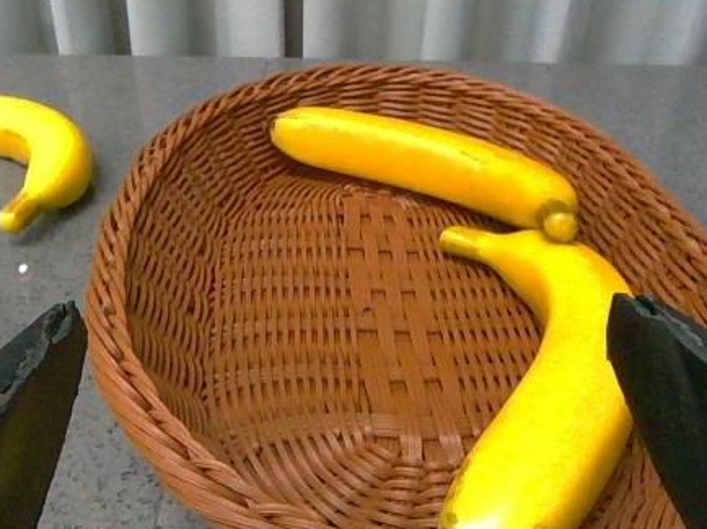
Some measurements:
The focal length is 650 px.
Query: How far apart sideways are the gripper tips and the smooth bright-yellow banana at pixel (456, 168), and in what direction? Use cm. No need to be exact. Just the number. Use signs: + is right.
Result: 9
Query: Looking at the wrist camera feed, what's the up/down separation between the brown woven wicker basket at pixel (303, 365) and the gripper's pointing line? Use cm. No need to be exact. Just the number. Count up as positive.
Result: -15
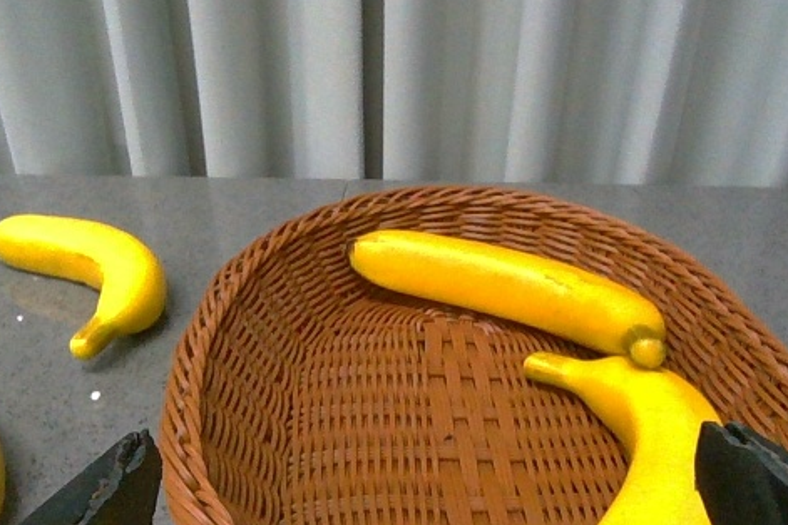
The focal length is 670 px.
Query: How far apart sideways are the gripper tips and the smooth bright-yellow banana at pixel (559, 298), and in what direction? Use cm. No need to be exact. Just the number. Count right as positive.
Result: 10
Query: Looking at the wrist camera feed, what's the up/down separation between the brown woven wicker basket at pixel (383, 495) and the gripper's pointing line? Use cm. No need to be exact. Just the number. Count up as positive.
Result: -15
